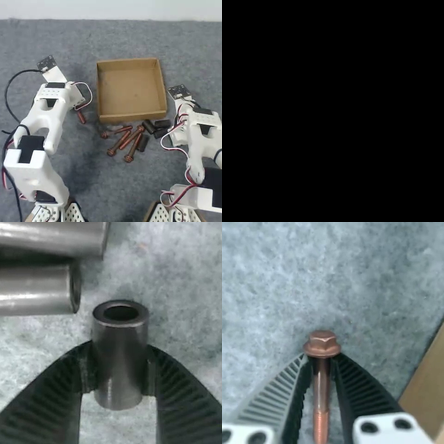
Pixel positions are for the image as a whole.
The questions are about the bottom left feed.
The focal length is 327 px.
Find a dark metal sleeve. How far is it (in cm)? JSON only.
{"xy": [120, 344], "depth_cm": 10.1}
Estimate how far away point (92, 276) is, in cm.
11.1
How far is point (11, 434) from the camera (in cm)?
8.1
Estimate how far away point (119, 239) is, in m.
0.106
